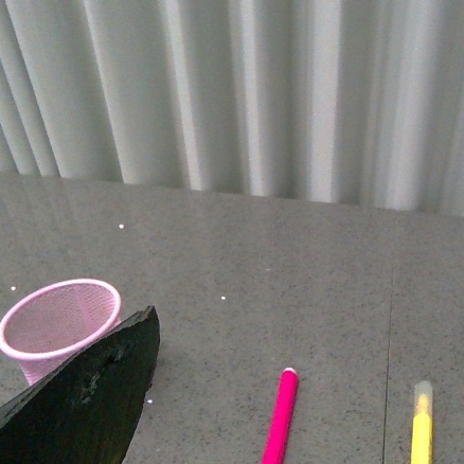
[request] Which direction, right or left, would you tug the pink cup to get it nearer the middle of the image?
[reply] Right
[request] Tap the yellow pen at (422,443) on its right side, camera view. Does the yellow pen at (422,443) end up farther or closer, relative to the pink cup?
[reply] Closer
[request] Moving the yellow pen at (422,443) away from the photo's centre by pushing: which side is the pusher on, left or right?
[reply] Left
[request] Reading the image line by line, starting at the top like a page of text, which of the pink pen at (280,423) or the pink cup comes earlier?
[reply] The pink cup
